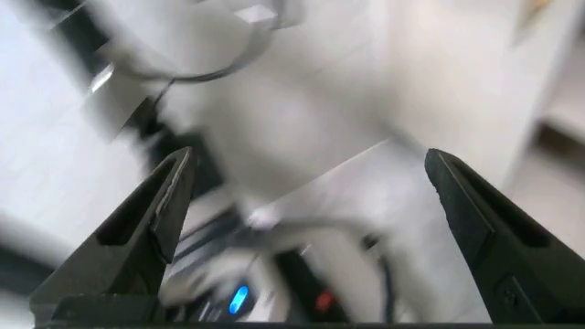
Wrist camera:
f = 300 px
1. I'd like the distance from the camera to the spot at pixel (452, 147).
Approx. 66.8cm.
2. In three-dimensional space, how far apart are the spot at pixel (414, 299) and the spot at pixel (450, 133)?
Approx. 40.1cm.
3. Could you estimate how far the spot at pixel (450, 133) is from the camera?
Approx. 64.9cm.
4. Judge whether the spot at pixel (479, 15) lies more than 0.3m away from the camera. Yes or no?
Yes.
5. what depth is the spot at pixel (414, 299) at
Approx. 71.7cm.
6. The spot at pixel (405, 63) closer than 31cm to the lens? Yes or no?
No.
